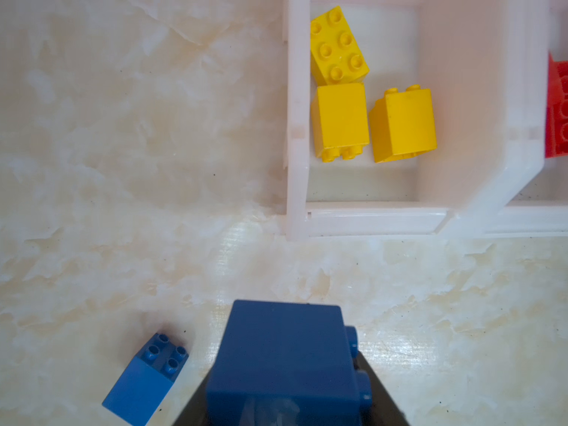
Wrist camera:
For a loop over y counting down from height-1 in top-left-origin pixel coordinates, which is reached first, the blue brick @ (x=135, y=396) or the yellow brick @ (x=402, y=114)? The blue brick
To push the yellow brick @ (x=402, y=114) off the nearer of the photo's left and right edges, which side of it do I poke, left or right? Left
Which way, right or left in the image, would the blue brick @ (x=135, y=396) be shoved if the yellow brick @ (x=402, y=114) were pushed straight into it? Left
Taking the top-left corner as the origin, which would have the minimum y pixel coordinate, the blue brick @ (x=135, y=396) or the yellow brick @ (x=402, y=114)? The yellow brick
